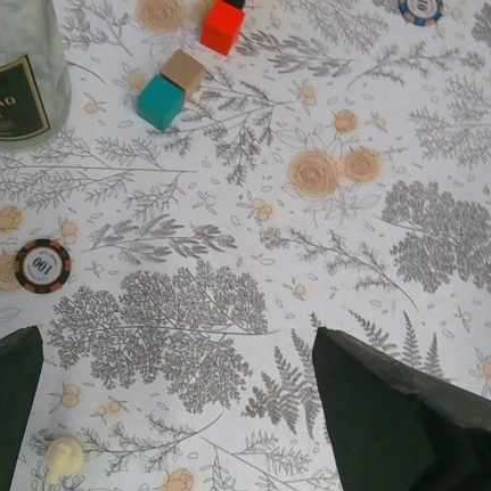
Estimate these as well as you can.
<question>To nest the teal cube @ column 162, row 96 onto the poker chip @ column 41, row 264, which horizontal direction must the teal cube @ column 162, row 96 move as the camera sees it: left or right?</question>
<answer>left</answer>
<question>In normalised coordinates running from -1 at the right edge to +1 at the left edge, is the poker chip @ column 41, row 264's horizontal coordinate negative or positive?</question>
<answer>positive</answer>
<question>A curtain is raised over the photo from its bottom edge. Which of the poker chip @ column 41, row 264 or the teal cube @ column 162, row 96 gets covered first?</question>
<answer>the poker chip</answer>
